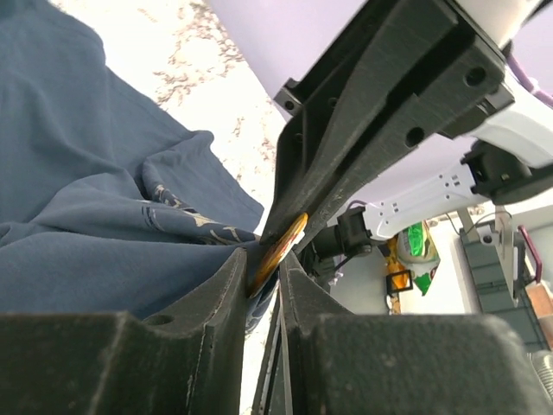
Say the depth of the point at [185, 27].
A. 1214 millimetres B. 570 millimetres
B
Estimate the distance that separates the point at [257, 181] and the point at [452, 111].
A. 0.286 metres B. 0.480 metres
B
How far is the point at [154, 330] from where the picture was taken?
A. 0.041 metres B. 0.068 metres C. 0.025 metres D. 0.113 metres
A
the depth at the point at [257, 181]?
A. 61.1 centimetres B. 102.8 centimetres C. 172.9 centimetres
A
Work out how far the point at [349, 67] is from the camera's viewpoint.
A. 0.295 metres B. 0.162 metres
B
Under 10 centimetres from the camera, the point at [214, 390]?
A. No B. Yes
B
